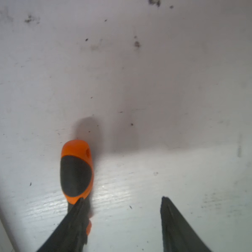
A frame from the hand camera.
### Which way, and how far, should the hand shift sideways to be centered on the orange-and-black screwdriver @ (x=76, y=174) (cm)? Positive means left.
3.4

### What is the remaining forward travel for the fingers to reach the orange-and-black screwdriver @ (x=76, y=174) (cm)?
1.6

